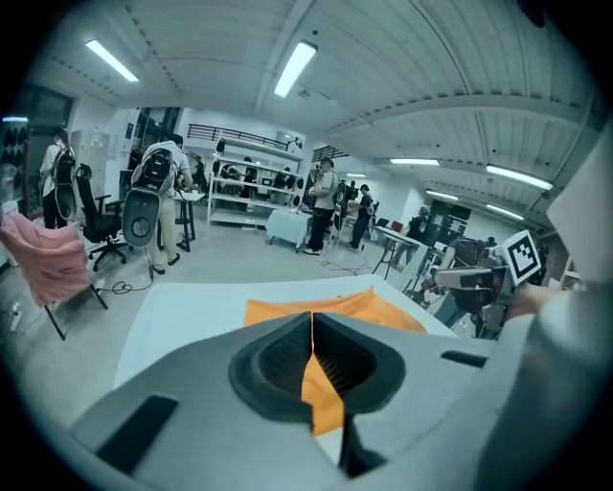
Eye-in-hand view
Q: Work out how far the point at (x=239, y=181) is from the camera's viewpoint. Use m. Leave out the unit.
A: 2.78
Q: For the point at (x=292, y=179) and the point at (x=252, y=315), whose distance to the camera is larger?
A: point at (x=292, y=179)
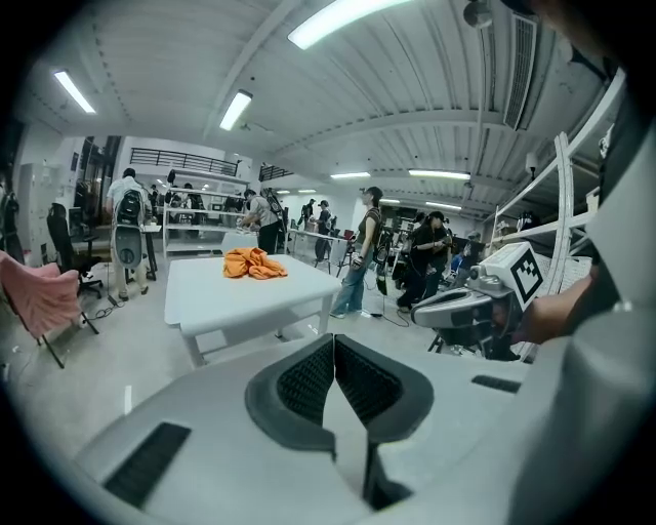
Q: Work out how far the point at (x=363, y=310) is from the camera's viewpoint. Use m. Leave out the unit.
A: 2.23
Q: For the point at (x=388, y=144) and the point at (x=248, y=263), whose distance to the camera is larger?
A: point at (x=388, y=144)
